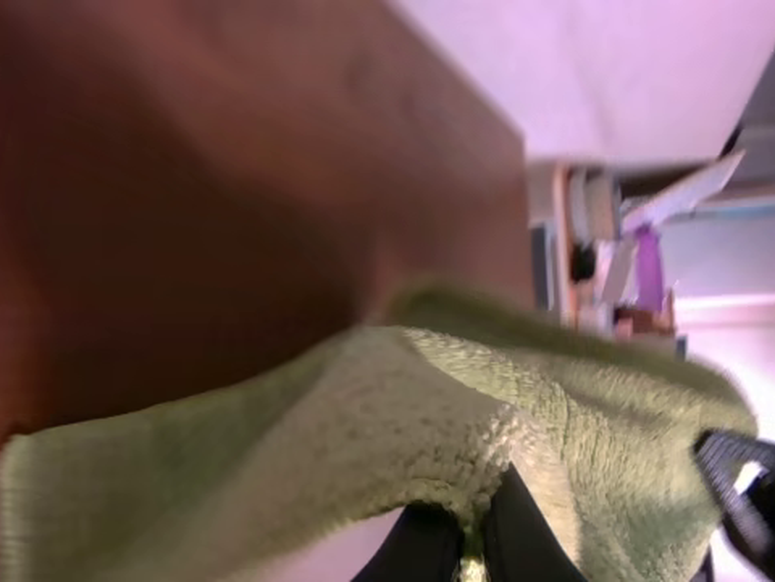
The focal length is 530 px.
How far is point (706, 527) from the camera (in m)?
0.24
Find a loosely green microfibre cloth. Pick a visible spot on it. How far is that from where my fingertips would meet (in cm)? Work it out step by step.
Where the fingertips would meet: at (461, 477), depth ≈ 9.5 cm
Loosely green microfibre cloth: at (178, 492), depth ≈ 19.3 cm
Forward = object depth - fingertip depth = 19.3 - 9.5 = 9.8 cm
Right of the fingertips ≈ -10.6 cm
Down from the fingertips ≈ 4.1 cm
Straight-line distance = √(forward² + right² + down²) = √(9.8² + (-10.6)² + 4.1²) = 15.0 cm
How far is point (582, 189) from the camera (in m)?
1.27
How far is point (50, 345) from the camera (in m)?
0.18
